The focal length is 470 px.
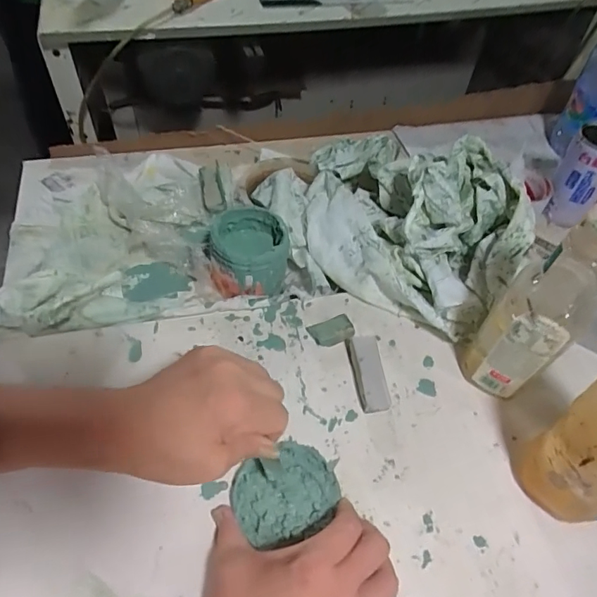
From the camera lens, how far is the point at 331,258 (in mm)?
510

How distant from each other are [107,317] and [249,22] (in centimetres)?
76.7

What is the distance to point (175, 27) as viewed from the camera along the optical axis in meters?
0.906

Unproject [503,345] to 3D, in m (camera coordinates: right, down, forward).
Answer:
(0.174, 0.040, 0.400)

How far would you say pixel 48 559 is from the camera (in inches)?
13.58

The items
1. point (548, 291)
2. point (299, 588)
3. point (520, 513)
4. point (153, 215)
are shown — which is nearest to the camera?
point (299, 588)

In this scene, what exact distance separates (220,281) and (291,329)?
0.095 m

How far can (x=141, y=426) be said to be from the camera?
272 millimetres

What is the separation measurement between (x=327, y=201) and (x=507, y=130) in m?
0.405

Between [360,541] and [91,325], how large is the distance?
31.7 centimetres

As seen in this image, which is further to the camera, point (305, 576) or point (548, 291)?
point (548, 291)

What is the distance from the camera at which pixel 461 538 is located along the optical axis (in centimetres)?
37.6

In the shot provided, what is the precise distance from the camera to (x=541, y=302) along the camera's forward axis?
1.181 feet

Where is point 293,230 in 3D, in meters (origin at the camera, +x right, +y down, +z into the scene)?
(-0.005, -0.077, 0.534)

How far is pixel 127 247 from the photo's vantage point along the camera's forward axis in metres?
0.549

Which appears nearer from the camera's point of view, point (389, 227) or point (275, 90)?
point (389, 227)

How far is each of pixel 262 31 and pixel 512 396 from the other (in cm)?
84.0

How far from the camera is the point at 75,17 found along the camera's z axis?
2.896 feet

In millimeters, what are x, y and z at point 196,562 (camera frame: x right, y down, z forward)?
(-76, 197, 353)

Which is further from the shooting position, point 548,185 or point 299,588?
point 548,185

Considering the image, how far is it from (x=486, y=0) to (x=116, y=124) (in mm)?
1043

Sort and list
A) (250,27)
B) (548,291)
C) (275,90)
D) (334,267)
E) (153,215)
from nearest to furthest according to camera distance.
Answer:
1. (548,291)
2. (334,267)
3. (153,215)
4. (250,27)
5. (275,90)

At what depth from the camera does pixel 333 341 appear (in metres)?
0.472
